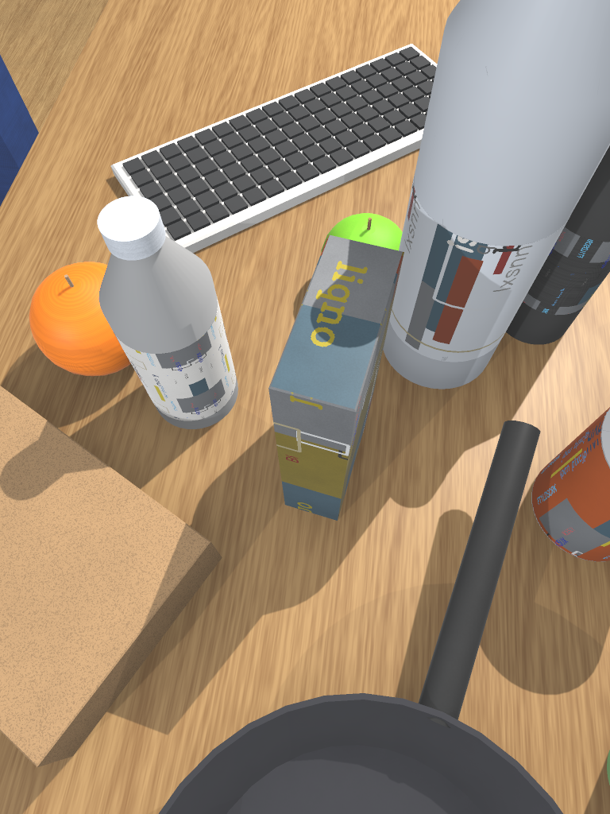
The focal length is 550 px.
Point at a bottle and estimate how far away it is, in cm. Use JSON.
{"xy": [166, 316], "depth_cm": 29.4}
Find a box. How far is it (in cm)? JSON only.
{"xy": [331, 372], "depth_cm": 23.2}
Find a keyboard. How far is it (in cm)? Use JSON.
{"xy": [284, 149], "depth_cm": 52.0}
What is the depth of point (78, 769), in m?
0.313
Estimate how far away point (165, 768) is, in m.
0.313
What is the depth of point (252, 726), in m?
0.282
